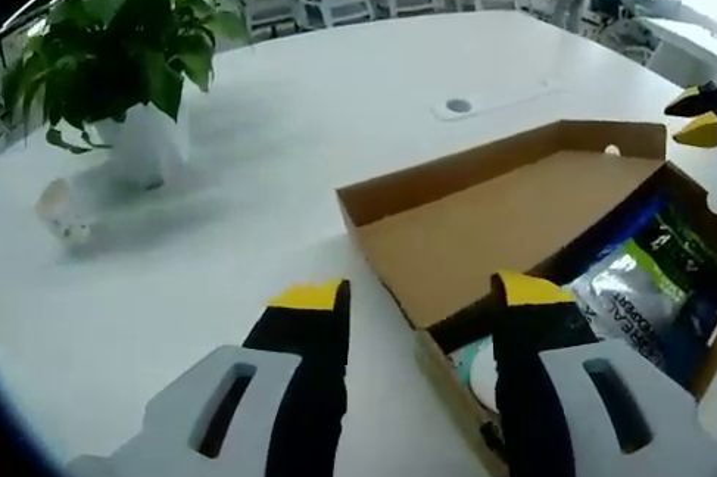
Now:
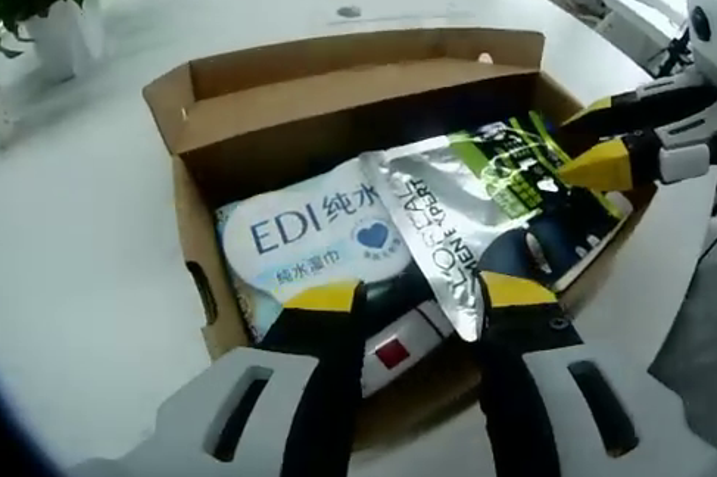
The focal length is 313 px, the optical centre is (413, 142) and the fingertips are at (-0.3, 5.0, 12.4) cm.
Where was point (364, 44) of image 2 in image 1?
[504, 150]
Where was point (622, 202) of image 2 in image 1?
out of view
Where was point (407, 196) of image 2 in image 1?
[613, 309]
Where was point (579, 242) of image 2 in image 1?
out of view
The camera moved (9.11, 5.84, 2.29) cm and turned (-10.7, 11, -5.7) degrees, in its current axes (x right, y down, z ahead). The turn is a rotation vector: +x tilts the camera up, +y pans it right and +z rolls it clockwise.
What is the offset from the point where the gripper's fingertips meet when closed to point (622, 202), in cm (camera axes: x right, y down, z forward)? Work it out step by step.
Same point in image 1: out of view, so can't triangulate
Estimated depth ~ 20.4 cm
Right of the camera ~ 16.4 cm
Down from the camera ~ 4.7 cm
From the fingertips = (right, down, depth) - fingertips = (16.4, 4.7, 20.4) - (-0.3, 5.0, 12.4) = (16.7, -0.3, 8.0) cm
Would the fingertips close on that exact spot? no
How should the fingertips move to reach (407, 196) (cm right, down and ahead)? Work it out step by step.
Same point in image 1: (613, 309)
Lens distortion: too large to triangulate
Estimated depth ~ 16.9 cm
Right of the camera = (x - centre x) * depth / focal length = (407 - 413) * 16.9 / 313 = -0.3 cm
Down from the camera = (y - centre y) * depth / focal length = (196 - 142) * 16.9 / 313 = 2.9 cm
From the fingertips = (right, down, depth) - fingertips = (-0.3, 2.9, 16.9) - (-0.3, 5.0, 12.4) = (0.0, -2.1, 4.5) cm
Would the fingertips close on that exact spot? no
